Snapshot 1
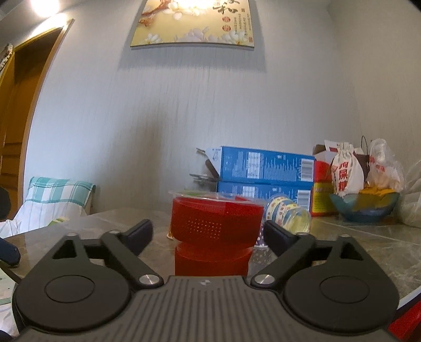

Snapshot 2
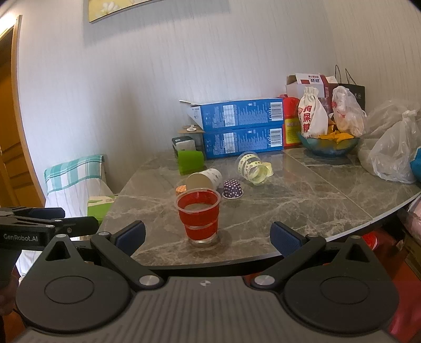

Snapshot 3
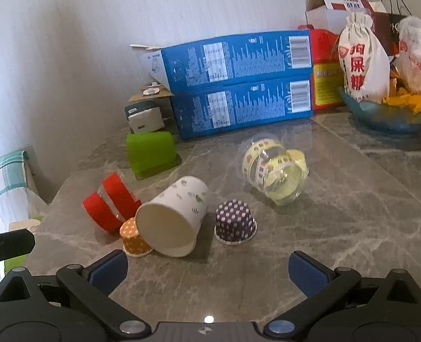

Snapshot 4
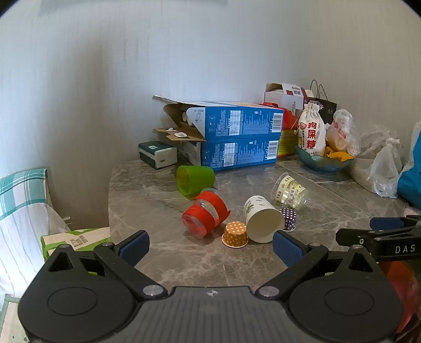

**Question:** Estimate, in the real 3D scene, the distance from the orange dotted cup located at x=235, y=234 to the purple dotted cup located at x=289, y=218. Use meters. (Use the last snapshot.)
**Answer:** About 0.120 meters apart.

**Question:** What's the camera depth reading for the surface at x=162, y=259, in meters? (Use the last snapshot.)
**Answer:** 0.310 meters.

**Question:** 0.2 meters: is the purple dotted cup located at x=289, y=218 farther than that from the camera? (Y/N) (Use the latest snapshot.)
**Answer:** Y

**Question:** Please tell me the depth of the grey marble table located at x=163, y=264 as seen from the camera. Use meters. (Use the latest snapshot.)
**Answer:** Maybe 0.300 meters.

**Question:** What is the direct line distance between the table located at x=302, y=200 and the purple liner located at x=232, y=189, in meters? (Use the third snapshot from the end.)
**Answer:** approx 0.164 meters

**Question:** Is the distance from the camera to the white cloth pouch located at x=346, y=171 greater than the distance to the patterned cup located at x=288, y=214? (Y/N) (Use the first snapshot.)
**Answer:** Y

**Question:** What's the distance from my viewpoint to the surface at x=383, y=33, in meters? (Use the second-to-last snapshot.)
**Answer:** The camera is 0.599 meters from the surface at x=383, y=33.

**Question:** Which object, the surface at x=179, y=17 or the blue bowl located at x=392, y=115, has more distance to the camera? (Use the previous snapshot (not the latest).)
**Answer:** Looks like the surface at x=179, y=17.

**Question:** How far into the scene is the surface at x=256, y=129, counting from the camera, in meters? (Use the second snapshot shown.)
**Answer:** 0.713 meters.

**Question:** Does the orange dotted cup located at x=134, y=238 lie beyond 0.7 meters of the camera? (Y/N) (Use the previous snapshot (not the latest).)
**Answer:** N

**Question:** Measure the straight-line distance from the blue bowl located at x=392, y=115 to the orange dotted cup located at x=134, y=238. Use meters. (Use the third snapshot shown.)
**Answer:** I get 0.463 meters.

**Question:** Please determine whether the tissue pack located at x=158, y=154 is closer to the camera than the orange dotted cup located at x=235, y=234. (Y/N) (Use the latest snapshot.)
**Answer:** N

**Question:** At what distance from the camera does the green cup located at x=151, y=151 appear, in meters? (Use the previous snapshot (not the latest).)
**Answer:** I'd say 0.445 meters.

